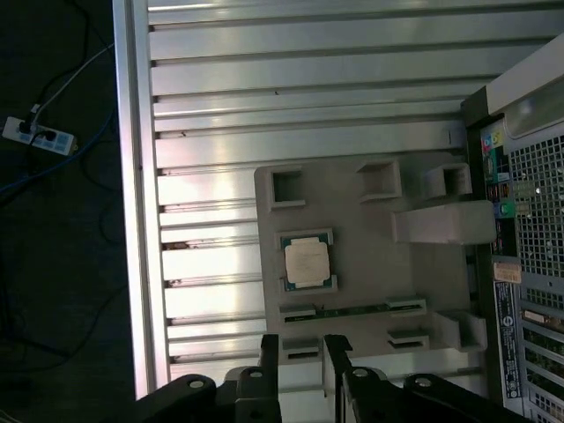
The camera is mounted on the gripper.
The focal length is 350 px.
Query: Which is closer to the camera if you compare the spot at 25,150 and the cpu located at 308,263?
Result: The cpu located at 308,263.
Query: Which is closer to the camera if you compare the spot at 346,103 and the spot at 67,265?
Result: The spot at 346,103.
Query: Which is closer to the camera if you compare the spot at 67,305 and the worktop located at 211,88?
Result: The worktop located at 211,88.
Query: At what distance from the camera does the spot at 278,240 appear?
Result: 35.3 cm.
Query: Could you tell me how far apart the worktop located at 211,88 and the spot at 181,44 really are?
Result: 5.9 cm.
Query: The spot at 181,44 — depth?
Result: 37.6 cm.
